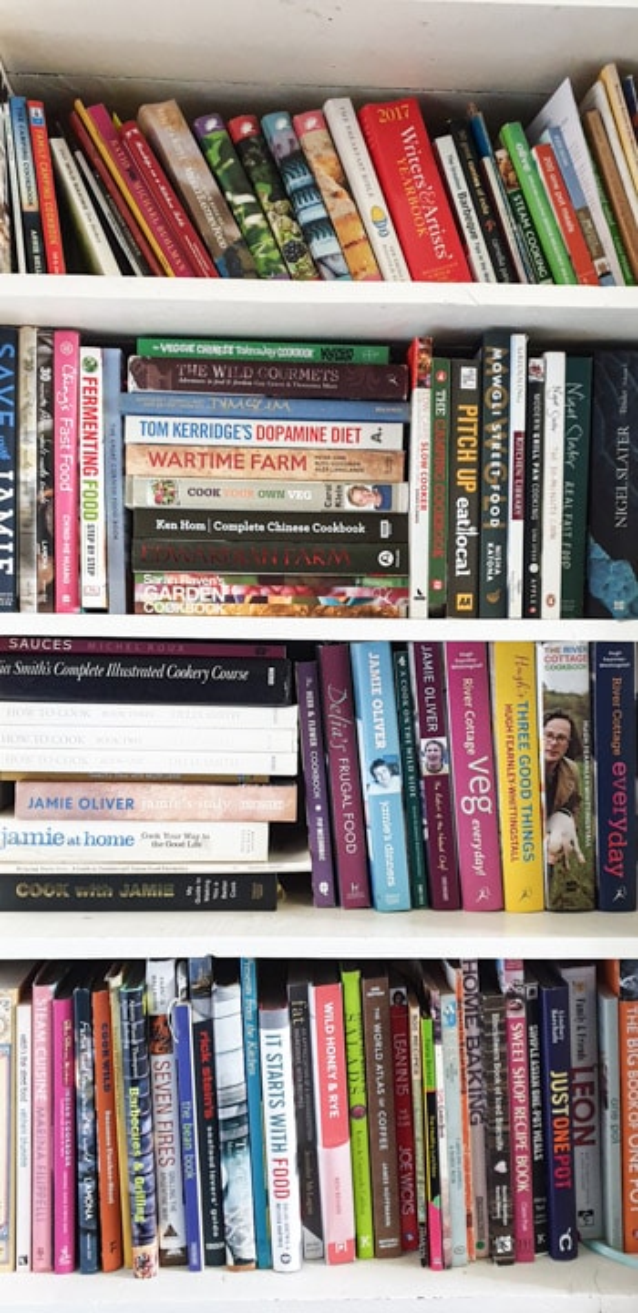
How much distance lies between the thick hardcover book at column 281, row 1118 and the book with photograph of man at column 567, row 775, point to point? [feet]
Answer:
Around 1.2 feet.
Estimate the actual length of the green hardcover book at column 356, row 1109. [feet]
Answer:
Around 0.8 feet.
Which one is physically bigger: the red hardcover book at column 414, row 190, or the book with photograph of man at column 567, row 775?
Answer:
The book with photograph of man.
